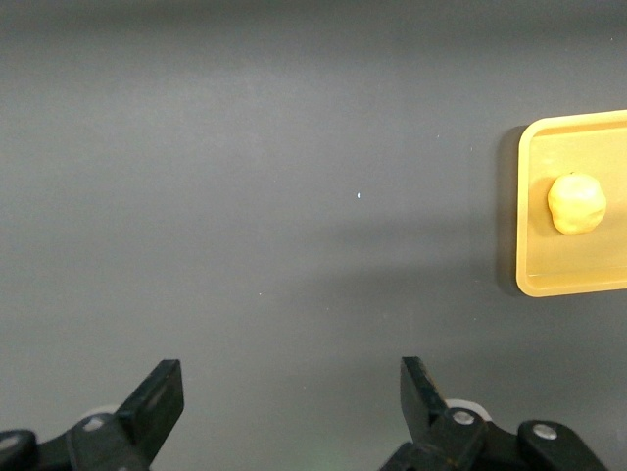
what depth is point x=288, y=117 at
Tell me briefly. Looking through the camera, point x=288, y=117 is about 54.5 centimeters away.
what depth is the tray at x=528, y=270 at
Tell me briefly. Looking through the camera, the tray at x=528, y=270 is about 59.2 centimeters away.
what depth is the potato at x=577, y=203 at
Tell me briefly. Looking through the camera, the potato at x=577, y=203 is about 52.3 centimeters away.
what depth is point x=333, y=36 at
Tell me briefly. Looking through the camera, point x=333, y=36 is about 52.2 centimeters away.
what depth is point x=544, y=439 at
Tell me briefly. Looking through the camera, point x=544, y=439 is about 9.3 centimeters away.
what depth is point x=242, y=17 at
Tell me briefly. Looking through the camera, point x=242, y=17 is about 51.7 centimeters away.
